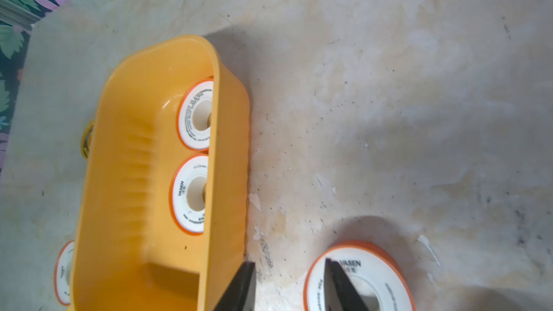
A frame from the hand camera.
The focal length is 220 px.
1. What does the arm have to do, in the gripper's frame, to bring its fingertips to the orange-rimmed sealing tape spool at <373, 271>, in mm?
right by 60 millimeters; down by 43 millimeters; forward by 33 millimeters
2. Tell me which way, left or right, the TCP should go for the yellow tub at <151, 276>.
left
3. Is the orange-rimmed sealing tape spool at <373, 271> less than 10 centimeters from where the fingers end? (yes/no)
yes
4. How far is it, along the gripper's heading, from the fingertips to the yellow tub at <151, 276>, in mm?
95 millimeters
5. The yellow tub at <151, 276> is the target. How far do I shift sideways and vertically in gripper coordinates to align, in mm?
left by 147 millimeters; down by 139 millimeters
